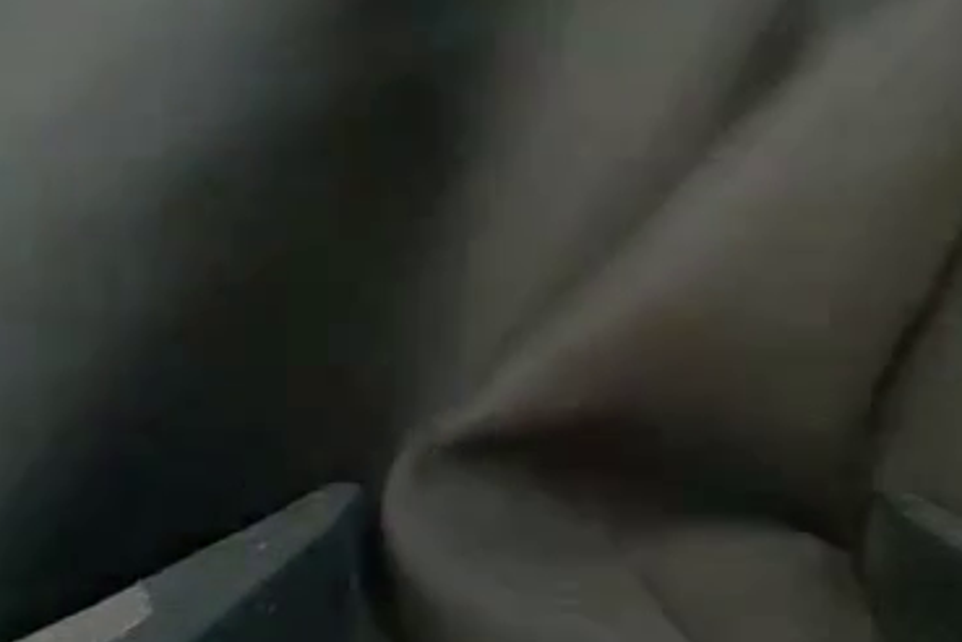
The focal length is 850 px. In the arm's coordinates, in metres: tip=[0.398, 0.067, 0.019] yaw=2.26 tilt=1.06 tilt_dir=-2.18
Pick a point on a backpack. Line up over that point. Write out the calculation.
Backpack: pixel (564, 298)
Spot straight below the gripper: (633, 543)
Offset right in the picture ≈ 0.000 m
Offset up in the picture ≈ 0.026 m
Picture right, in the arm's axes = (cos(yaw), sin(yaw)) = (cos(2.26), sin(2.26)) = (-0.636, 0.772)
Picture up, in the arm's axes = (-sin(yaw), cos(yaw)) = (-0.772, -0.636)
Move = offset right · picture right + offset up · picture up = 0.000 · (-0.636, 0.772) + 0.026 · (-0.772, -0.636) = (-0.020, -0.017) m
Target = tip + move = (0.398, 0.067) + (-0.020, -0.017) = (0.378, 0.050) m
Length of the move = √((-0.020)² + (-0.017)²) = 0.026 m
Lined up before moving (within 0.02 m)? 0.026 ≥ 0.02, so no
